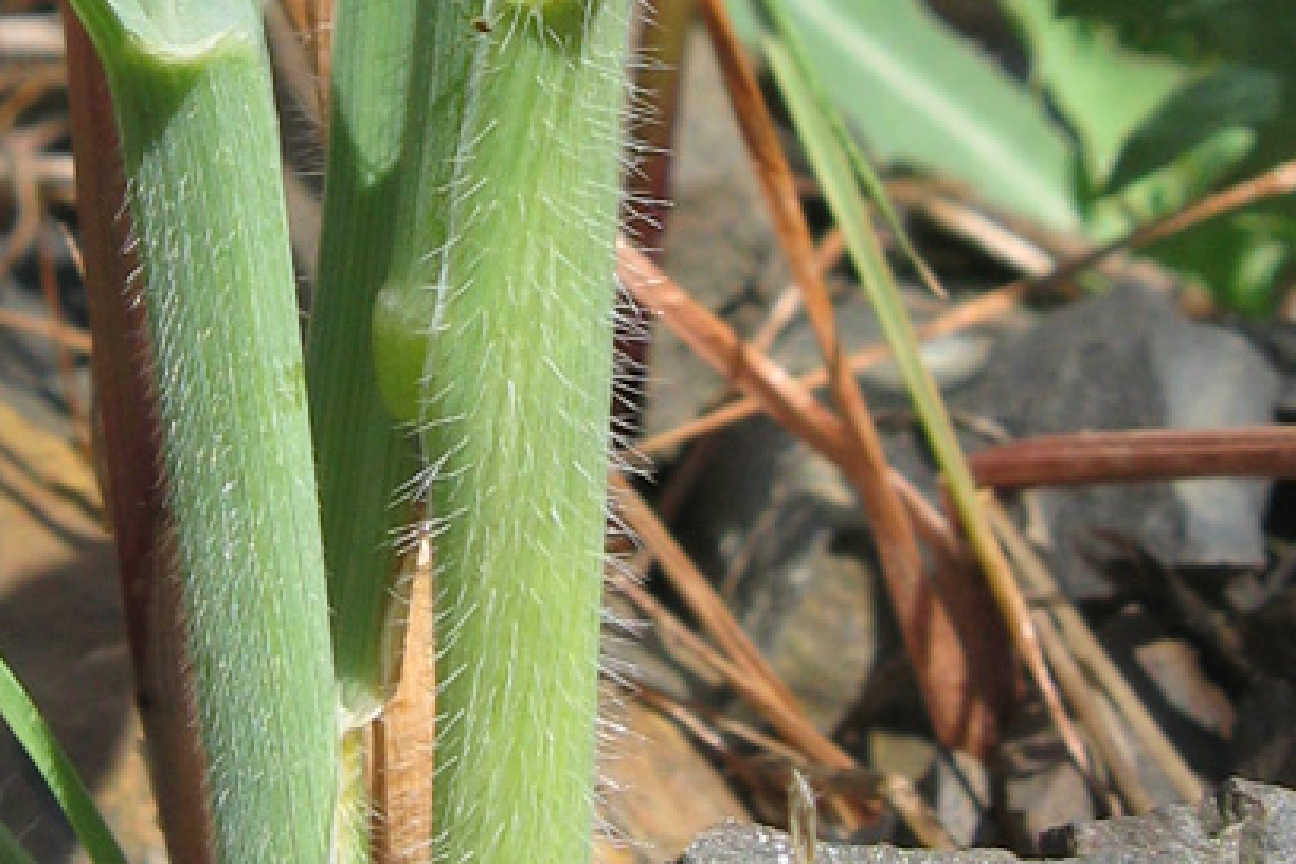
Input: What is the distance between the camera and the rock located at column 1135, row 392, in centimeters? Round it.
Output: Somewhere near 15 centimeters.
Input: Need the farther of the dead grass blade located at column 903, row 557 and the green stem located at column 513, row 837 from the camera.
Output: The dead grass blade, by depth.
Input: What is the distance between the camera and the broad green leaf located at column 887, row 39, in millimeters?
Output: It's roughly 182 millimeters from the lens.
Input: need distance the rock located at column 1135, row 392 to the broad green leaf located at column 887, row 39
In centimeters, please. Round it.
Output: The distance is about 4 centimeters.
